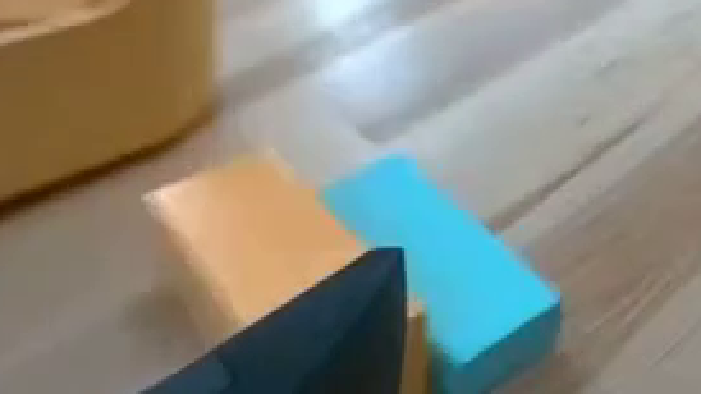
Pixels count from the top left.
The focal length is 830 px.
* **the spot at (354, 392) vs the spot at (300, 3) closest:** the spot at (354, 392)
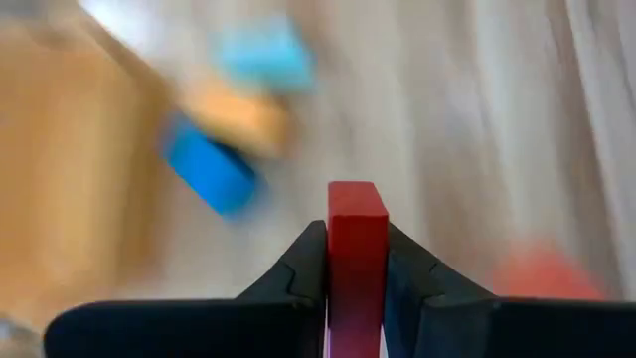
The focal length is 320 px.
* **the spot at (31, 116) vs the spot at (239, 78) closest:** the spot at (239, 78)
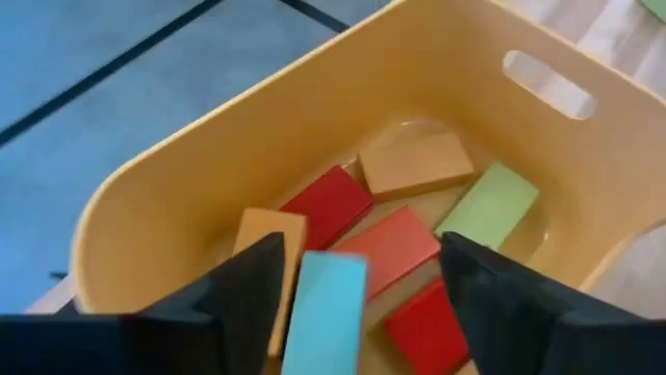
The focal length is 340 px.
* **the spot at (385, 282) vs the spot at (110, 166) closest:** the spot at (385, 282)
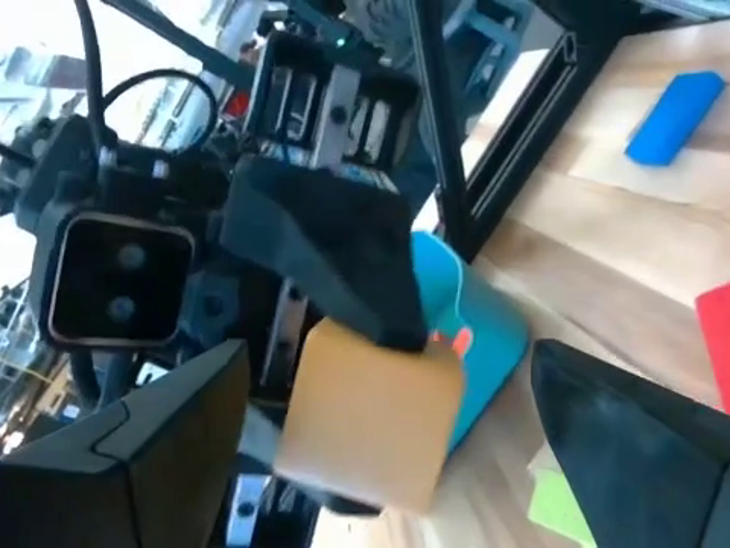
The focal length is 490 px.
* **the spot at (656, 404) vs the spot at (644, 289) closest:** the spot at (656, 404)
